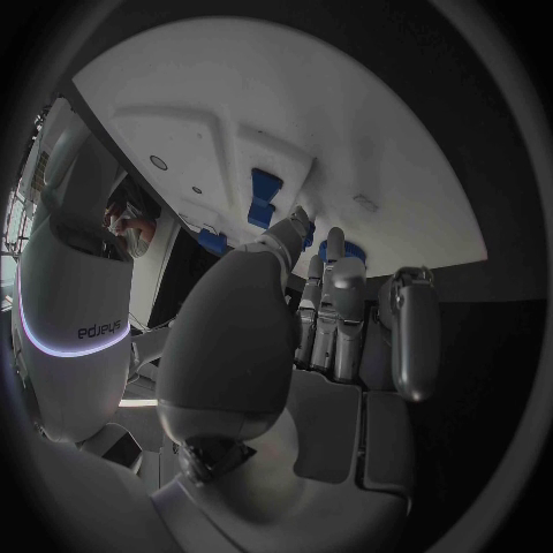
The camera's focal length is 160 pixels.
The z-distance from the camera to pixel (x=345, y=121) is 61 millimeters.
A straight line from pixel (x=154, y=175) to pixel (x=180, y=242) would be 1556 millimeters long.
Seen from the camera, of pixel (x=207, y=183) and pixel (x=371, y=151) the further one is pixel (x=207, y=183).
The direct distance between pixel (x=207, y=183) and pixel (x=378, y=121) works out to 155 millimeters.
